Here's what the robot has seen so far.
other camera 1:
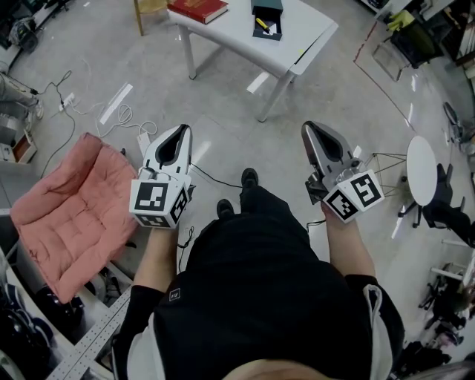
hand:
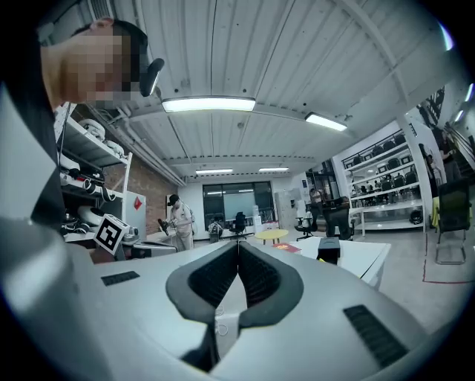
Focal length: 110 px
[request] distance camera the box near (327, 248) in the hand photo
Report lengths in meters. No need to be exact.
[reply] 0.6 meters
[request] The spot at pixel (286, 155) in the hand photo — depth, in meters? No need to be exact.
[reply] 3.9 meters
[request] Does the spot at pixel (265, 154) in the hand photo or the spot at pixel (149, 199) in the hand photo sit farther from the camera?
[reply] the spot at pixel (265, 154) in the hand photo
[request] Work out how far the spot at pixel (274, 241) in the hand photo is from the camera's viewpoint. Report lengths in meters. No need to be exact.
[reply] 2.0 meters
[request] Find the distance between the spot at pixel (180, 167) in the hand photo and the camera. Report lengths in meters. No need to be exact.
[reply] 3.8 meters
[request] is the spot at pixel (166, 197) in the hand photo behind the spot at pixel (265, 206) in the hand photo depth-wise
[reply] no
